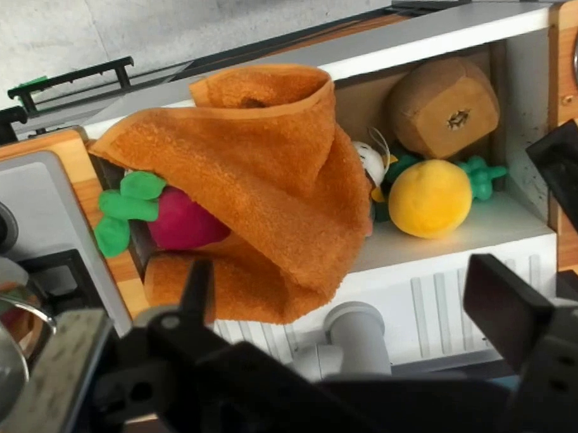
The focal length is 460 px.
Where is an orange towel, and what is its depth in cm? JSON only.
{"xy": [254, 150], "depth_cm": 34.3}
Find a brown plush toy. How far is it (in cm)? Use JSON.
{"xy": [442, 100], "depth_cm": 34.8}
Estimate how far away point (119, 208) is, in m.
0.346
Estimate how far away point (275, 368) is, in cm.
8.6
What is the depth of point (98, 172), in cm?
34.7
